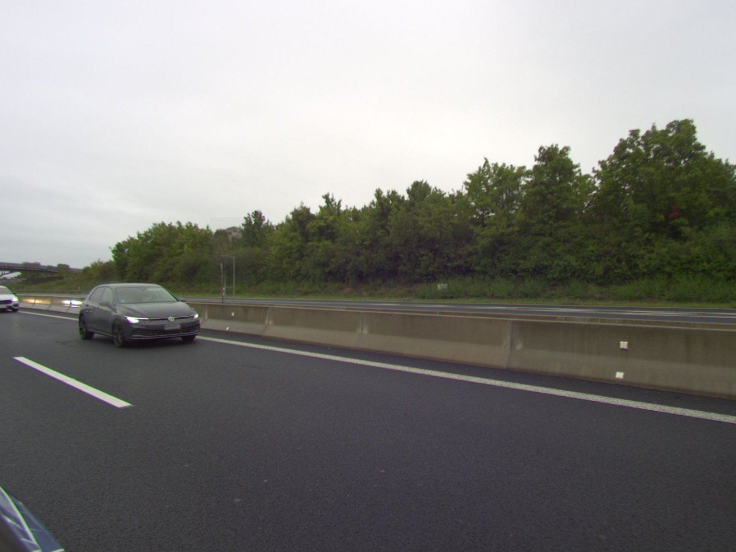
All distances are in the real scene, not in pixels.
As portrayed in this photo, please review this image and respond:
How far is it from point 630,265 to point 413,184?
22.7 meters

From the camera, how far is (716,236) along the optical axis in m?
28.4

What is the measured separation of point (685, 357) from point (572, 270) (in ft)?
97.9

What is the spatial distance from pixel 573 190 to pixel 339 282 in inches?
927

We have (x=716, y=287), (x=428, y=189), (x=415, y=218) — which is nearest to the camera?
(x=716, y=287)

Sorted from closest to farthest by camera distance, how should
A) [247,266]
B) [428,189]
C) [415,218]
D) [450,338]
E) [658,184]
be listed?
[450,338], [247,266], [658,184], [415,218], [428,189]

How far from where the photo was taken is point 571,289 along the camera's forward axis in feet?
108

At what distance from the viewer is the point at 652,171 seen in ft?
103

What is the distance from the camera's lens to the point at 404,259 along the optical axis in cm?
4294

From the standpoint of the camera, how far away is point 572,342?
22.8ft

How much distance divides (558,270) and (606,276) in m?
3.17

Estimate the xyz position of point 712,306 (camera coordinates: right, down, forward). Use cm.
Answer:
(1831, 157, 2434)

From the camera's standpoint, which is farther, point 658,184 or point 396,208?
point 396,208

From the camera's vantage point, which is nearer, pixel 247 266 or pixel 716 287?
pixel 247 266

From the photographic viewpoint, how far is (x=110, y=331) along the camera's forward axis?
11.5 m

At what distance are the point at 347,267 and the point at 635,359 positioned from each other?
41.1 metres

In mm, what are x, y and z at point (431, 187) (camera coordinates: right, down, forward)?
(6556, -8789, 48391)

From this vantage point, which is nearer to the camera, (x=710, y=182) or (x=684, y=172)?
(x=710, y=182)

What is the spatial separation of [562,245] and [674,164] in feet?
33.1

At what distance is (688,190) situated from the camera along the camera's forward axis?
30463 mm

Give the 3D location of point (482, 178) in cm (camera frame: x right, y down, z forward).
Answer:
(1021, -841, 4171)

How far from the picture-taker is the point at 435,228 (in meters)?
40.2

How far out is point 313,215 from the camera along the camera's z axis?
180ft
